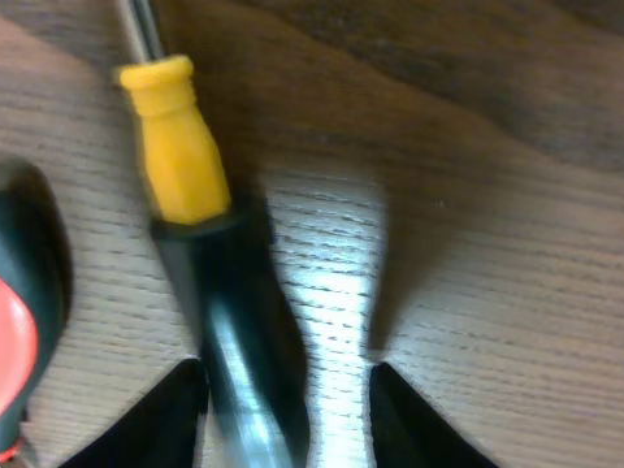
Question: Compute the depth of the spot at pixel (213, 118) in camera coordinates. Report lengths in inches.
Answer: Approximately 2.9 in

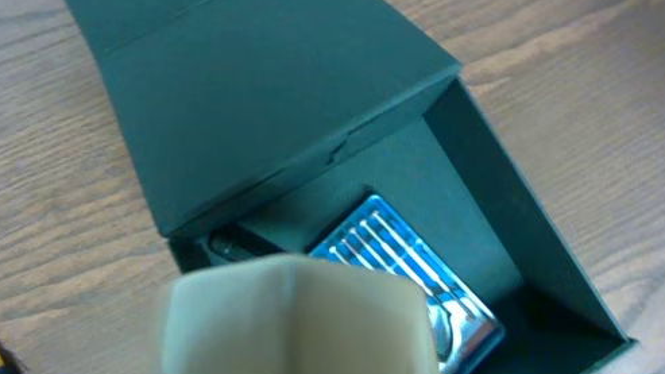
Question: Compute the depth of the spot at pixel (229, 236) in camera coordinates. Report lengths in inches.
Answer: Approximately 11.8 in

